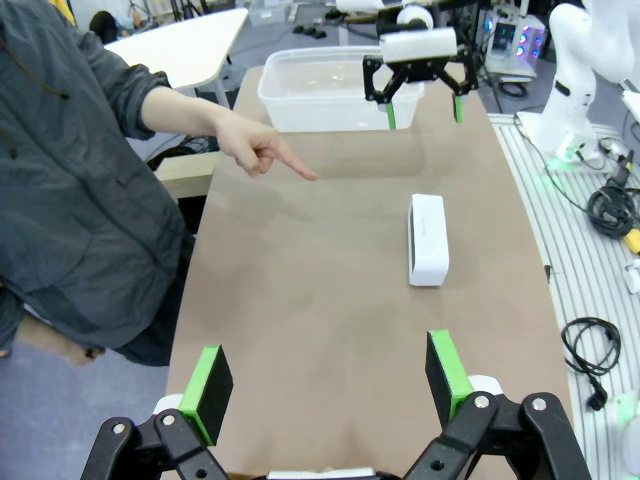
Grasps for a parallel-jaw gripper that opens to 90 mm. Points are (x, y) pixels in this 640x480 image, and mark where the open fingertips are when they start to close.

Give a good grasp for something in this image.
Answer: [[402, 239], [450, 240]]

